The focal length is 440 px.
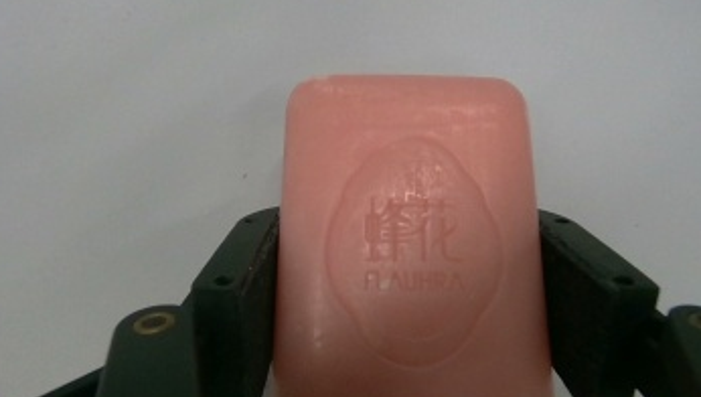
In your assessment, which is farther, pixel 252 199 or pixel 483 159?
pixel 252 199

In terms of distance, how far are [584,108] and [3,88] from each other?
16.1cm

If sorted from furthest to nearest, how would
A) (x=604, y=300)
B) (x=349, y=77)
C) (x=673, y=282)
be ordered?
1. (x=673, y=282)
2. (x=349, y=77)
3. (x=604, y=300)

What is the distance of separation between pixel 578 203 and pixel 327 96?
2.90 inches

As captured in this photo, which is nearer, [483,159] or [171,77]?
[483,159]

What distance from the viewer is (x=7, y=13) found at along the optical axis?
0.417 feet

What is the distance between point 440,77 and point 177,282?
0.078 metres

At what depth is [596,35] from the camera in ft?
0.424

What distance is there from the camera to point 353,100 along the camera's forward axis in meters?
0.086

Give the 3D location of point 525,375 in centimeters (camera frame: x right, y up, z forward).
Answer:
(3.1, -3.1, 7.5)

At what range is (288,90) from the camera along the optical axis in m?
0.122

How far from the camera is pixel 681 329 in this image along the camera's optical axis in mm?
61

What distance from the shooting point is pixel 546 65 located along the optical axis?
126 mm

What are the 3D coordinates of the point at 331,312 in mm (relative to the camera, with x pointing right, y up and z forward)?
(-3, -20, 77)

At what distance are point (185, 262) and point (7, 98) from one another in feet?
0.226

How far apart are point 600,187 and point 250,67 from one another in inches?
3.97

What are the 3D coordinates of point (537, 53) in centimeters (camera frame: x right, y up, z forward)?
(5.4, 4.2, 12.7)

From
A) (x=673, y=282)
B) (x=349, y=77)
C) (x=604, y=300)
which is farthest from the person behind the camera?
(x=673, y=282)

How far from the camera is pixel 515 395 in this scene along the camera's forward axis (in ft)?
0.242

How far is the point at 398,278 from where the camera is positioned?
3.04 inches

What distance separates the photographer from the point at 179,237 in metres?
0.110

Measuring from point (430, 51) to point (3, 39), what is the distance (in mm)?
121

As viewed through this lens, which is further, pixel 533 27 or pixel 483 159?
pixel 533 27
